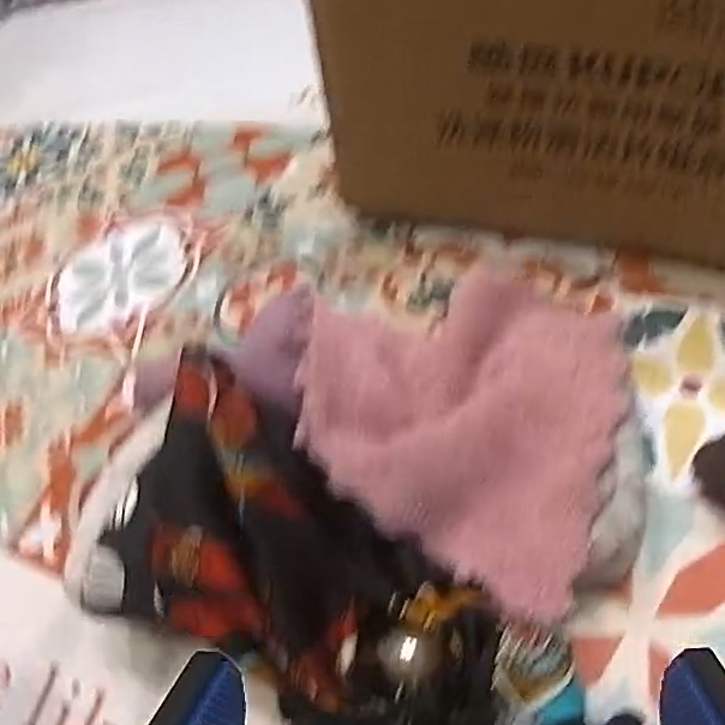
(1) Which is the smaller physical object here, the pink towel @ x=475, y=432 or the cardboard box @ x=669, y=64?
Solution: the pink towel
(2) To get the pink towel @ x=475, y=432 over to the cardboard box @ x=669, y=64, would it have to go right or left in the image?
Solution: right
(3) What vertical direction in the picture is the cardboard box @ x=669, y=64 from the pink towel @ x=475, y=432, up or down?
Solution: up
